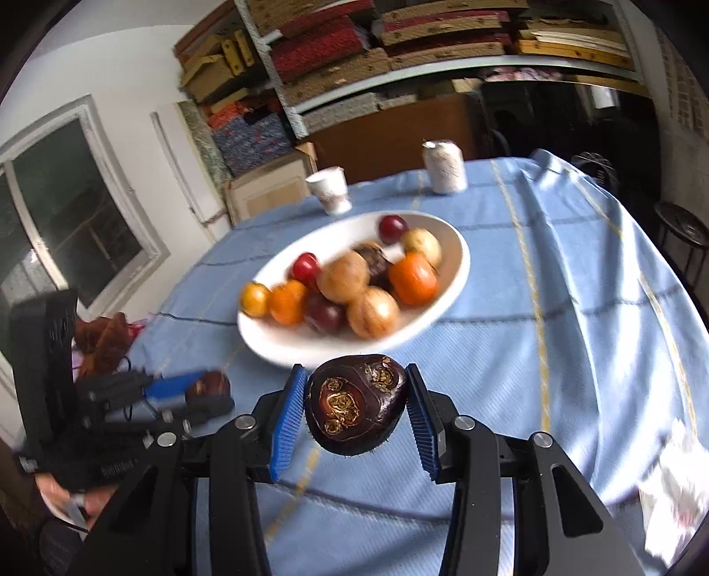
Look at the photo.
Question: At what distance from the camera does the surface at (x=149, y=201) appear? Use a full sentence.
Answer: The distance between the camera and the surface at (x=149, y=201) comes out to 1085 millimetres.

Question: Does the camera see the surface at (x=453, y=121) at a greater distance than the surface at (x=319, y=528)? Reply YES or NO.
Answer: YES

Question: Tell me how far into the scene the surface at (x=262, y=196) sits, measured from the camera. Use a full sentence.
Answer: The depth of the surface at (x=262, y=196) is 1411 millimetres.

